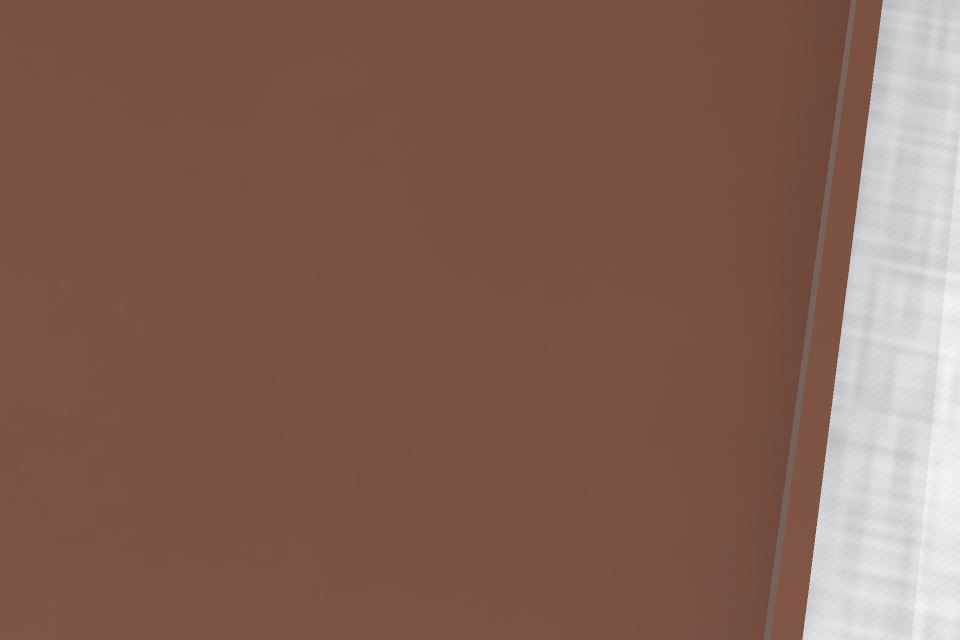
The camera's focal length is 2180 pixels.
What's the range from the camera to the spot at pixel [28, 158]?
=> 53.6 centimetres
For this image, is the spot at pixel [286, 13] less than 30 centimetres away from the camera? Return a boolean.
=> false
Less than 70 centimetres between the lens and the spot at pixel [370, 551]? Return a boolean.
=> true
